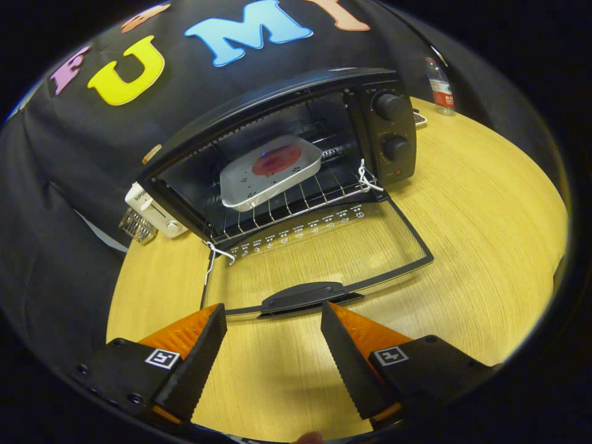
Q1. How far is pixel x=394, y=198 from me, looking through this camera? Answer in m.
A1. 0.265 m

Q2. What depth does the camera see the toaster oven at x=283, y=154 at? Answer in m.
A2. 0.292 m

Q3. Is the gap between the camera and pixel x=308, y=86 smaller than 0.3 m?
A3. Yes

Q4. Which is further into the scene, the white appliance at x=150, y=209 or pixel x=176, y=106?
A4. Pixel x=176, y=106

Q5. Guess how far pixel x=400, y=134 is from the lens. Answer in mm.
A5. 195 mm

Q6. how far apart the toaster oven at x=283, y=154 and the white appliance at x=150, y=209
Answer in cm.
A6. 25.1 cm

